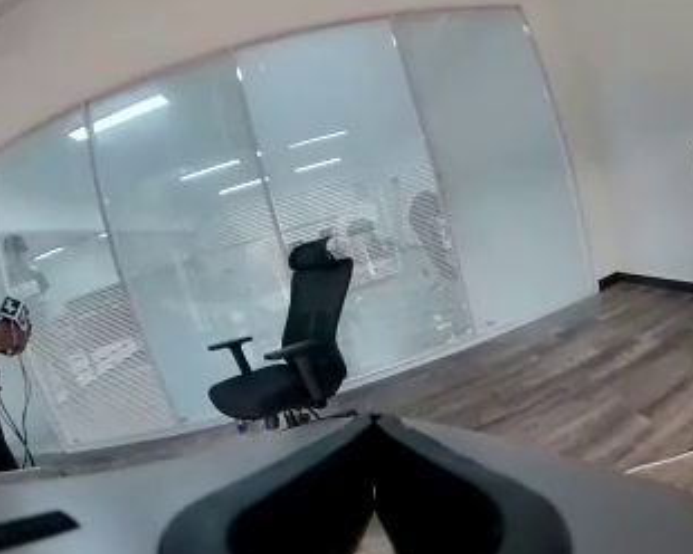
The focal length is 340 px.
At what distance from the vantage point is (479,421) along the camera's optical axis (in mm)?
1469

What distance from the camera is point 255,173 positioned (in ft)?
6.58

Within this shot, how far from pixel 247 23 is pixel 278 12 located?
22.0 cm

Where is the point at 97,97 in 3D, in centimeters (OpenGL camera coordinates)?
(-172.5, 117.3, -185.7)

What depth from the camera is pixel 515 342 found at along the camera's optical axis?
6.699 ft

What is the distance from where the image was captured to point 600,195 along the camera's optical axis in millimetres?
2138

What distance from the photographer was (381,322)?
2.17 metres

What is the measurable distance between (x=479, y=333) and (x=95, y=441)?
296.7 cm

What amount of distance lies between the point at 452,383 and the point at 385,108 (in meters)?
1.75

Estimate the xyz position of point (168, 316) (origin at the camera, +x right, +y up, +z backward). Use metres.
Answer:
(-1.154, -0.264, -2.098)

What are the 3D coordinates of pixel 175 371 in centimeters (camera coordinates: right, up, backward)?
(-114.6, -64.4, -215.1)

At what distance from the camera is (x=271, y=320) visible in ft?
7.01

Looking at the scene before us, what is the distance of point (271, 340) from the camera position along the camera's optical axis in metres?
2.16

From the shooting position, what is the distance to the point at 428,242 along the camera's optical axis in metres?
2.12

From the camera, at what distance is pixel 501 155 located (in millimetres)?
2066

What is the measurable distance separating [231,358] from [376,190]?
142.7 centimetres

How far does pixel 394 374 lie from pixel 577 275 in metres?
1.56

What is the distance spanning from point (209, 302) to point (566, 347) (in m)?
2.20
